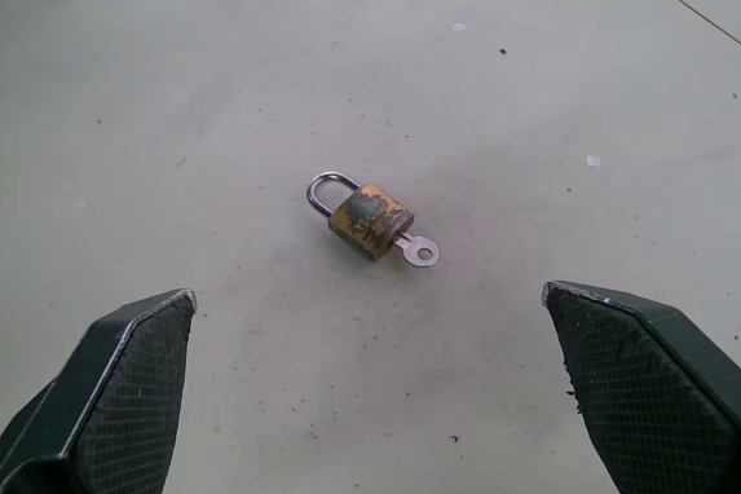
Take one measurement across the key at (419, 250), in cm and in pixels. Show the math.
Actual span ≈ 1.6 cm
Edges: (402, 233), (433, 264)
Span in the image = √((433 − 402)² + (264 − 233)²) = 44 px
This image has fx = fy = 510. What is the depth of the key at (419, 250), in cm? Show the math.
Distance = focal length × actual span / span in the image = 510 × 1.6 / 44 = 18.5 cm
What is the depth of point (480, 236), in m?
0.19
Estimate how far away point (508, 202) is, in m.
0.20
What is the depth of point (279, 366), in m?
0.17
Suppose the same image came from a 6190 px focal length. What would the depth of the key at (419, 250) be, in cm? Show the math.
Distance = focal length × actual span / span in the image = 6190 × 1.6 / 44 = 225.1 cm
